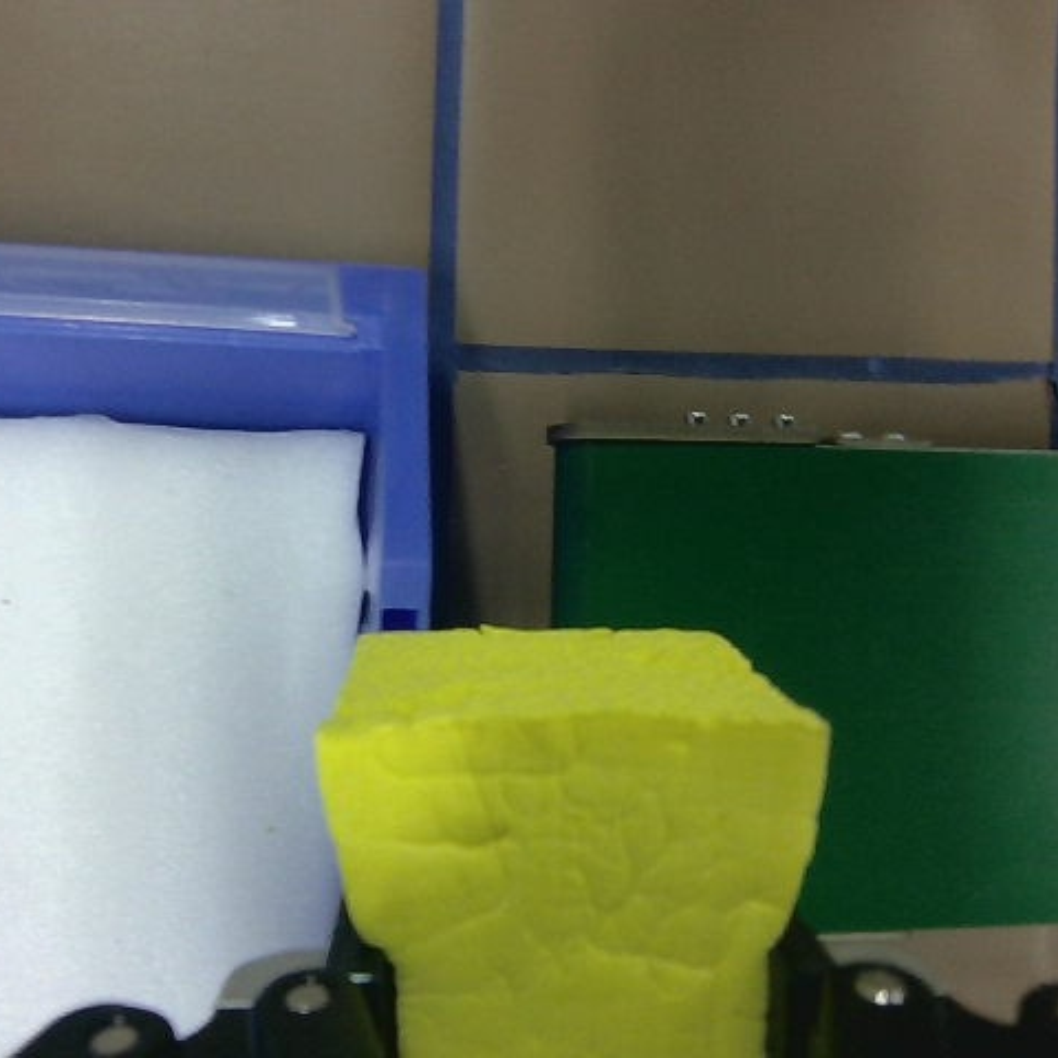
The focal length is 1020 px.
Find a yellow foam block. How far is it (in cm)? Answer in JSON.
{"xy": [574, 814], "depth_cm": 12.2}
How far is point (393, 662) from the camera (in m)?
0.141
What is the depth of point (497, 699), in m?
0.126
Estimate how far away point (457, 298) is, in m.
0.380
